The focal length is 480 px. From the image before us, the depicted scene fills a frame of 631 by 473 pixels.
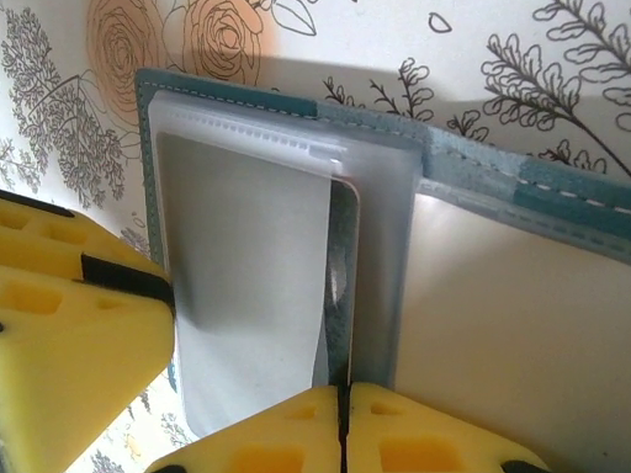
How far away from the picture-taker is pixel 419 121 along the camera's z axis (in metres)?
0.08

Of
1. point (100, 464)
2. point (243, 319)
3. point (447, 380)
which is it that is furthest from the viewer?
point (100, 464)

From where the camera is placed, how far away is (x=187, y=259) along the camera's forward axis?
0.12m

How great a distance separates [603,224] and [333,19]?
5.6 centimetres

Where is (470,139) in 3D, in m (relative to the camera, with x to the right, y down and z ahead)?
(0.024, -0.015, 0.074)

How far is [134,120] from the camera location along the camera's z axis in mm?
137

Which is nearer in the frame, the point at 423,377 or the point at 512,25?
the point at 512,25

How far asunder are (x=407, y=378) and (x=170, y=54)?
0.09 metres

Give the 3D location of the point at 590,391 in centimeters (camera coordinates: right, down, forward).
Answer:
(4.2, 2.3, 7.1)

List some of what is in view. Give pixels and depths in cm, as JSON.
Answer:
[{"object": "thin credit card", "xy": [341, 274], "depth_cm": 9.4}]

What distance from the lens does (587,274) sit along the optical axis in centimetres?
6.8

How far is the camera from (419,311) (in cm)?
9.0

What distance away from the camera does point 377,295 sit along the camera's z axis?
93 millimetres

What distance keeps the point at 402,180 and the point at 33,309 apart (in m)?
0.07

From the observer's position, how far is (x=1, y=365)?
0.08 m

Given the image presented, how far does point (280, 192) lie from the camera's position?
95 mm

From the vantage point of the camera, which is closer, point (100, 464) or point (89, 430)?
point (89, 430)
